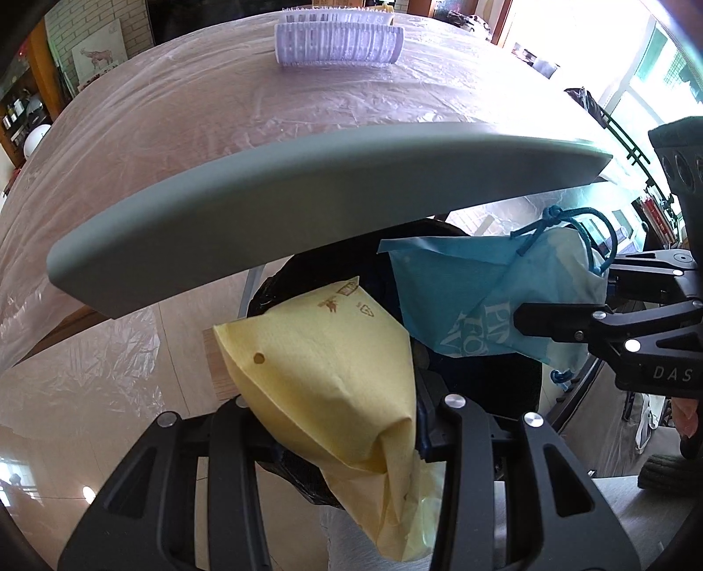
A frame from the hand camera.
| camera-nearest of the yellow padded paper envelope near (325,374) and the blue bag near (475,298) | the yellow padded paper envelope |
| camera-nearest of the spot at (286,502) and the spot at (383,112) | the spot at (383,112) |
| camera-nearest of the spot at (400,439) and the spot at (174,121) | the spot at (400,439) |
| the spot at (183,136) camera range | 83 mm |
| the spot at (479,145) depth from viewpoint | 66 mm |
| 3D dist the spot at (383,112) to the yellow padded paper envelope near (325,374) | 103 mm |
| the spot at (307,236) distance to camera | 76 mm |
